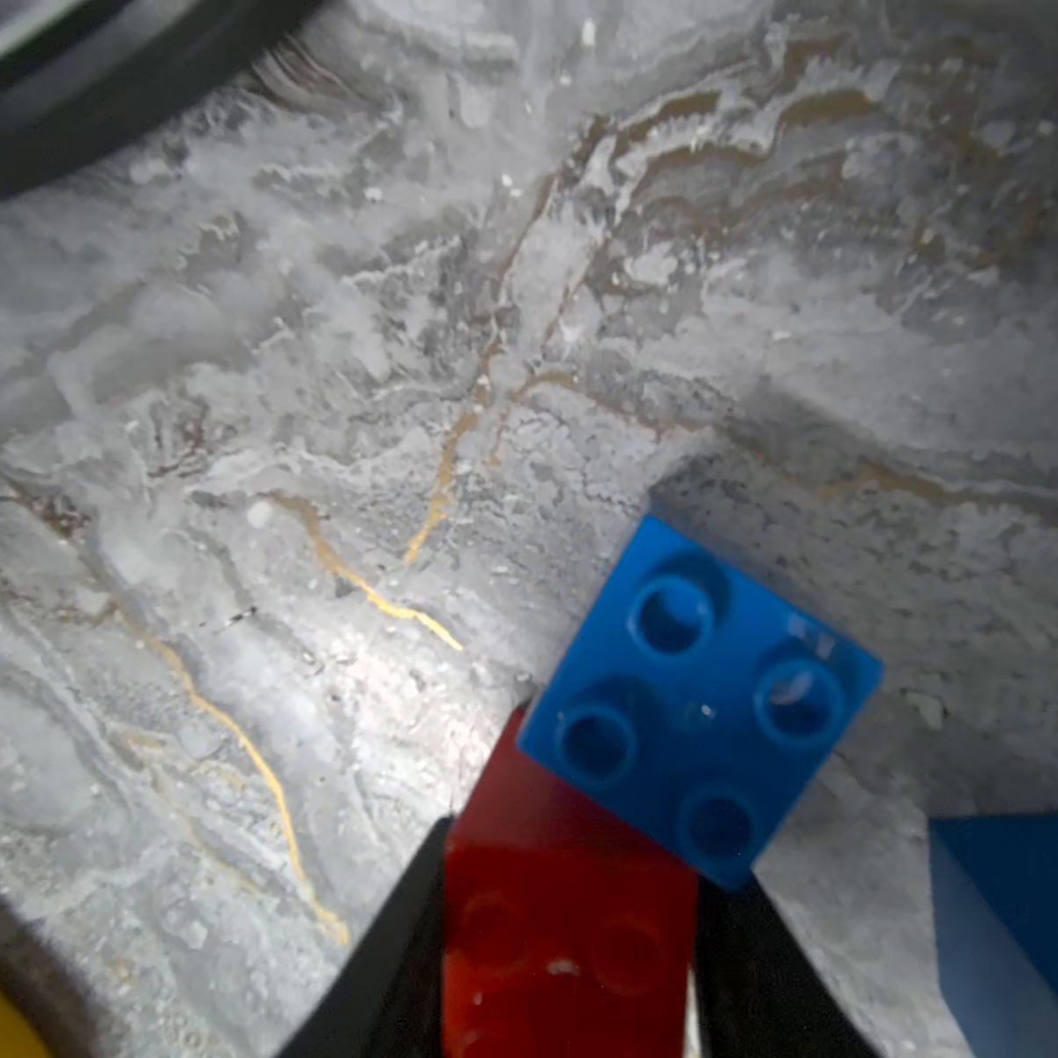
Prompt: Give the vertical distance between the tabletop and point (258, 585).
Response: 0.0 cm.

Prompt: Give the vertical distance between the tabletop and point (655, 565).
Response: 3.8 cm.

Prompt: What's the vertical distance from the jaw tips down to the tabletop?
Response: 1.7 cm.

